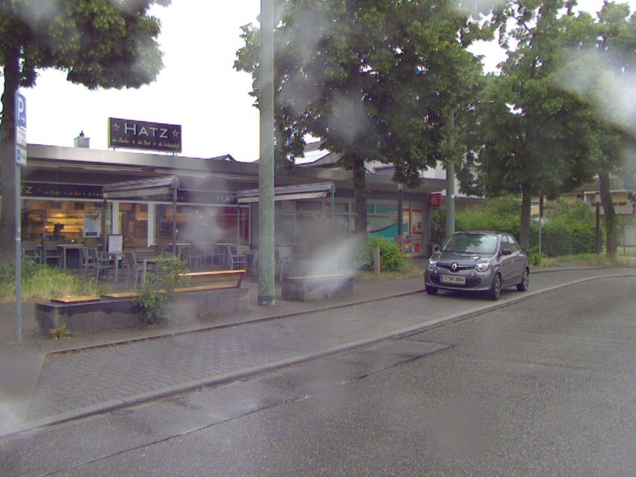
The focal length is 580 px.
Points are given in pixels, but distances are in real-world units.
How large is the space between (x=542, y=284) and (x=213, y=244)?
11.8 metres

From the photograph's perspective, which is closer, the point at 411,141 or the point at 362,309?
the point at 362,309

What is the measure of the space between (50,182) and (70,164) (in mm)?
976

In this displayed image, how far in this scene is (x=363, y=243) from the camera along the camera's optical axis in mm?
19915

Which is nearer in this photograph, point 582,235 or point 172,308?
point 172,308

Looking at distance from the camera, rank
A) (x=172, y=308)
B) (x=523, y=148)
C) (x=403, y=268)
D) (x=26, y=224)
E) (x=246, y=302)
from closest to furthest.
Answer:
(x=172, y=308)
(x=246, y=302)
(x=403, y=268)
(x=26, y=224)
(x=523, y=148)

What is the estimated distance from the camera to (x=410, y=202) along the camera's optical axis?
1214 inches

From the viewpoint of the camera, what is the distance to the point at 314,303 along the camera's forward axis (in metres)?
11.6

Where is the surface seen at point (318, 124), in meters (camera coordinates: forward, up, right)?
(20.03, 3.76, -0.02)

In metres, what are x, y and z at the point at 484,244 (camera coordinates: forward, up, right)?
(14.90, -0.12, 3.98)

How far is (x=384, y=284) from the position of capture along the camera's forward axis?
1503 centimetres

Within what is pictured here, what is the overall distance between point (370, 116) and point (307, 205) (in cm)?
608

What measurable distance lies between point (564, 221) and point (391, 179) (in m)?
15.2

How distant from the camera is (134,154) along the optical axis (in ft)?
62.9

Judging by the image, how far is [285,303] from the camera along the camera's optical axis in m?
11.2

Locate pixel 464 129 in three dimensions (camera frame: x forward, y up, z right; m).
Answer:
(27.74, 4.79, 6.60)

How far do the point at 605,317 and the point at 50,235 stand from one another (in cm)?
1894

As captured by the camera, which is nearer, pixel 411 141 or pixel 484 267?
pixel 484 267

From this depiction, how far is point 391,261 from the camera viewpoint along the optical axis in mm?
20196

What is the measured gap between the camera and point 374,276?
1732 cm

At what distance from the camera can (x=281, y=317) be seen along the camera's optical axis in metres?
9.90

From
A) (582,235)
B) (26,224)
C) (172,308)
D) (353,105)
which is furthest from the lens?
(582,235)

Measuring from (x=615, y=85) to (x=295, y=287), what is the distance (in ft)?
59.3
